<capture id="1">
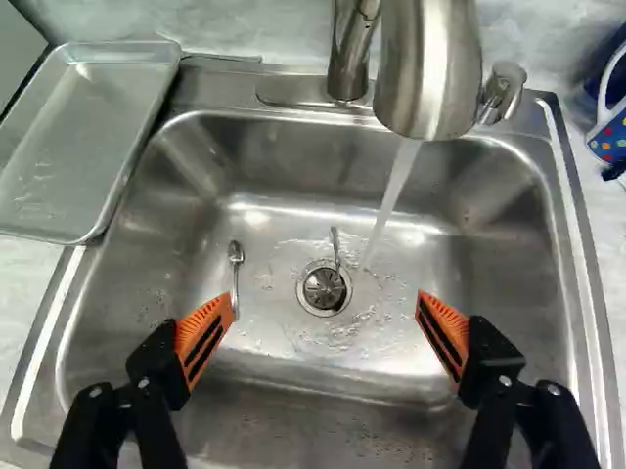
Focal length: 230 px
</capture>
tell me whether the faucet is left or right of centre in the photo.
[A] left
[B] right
B
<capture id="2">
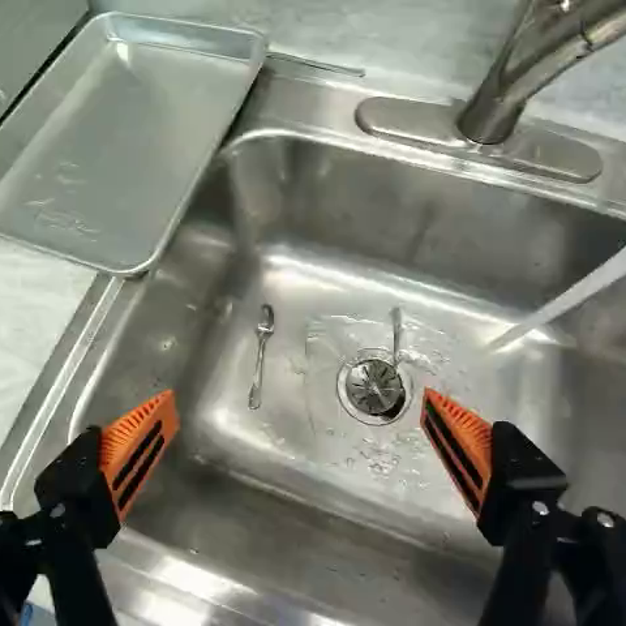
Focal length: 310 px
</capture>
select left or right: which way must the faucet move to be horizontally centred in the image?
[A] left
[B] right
A
